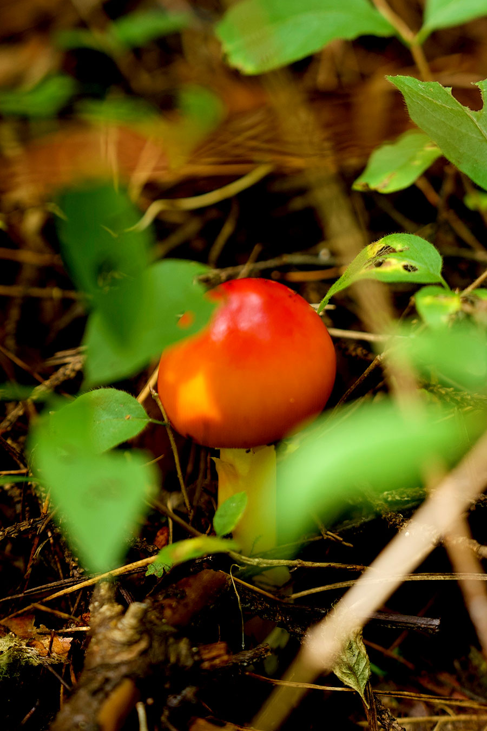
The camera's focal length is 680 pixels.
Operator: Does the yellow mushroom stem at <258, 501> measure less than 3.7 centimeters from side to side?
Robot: Yes.
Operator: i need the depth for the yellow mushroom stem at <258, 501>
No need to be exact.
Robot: 18 centimeters.
